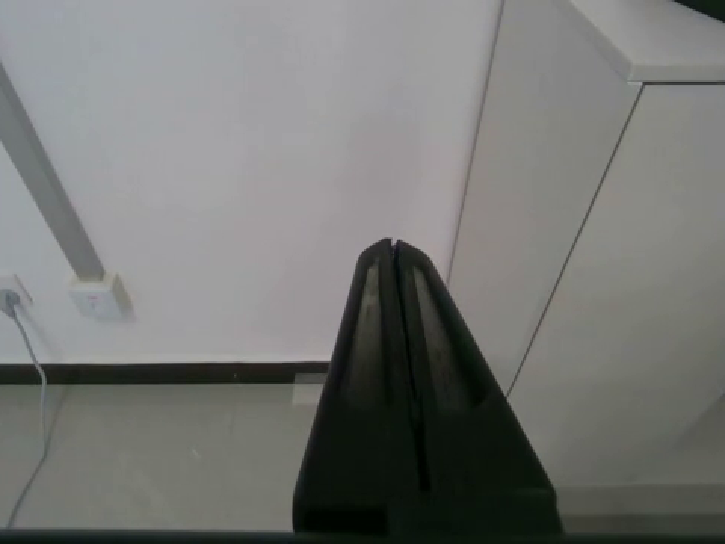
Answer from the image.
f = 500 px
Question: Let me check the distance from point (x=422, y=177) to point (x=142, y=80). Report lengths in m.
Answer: 0.352

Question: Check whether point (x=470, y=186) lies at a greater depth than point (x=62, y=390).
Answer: nope

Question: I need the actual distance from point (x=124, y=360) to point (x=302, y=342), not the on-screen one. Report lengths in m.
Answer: 0.340

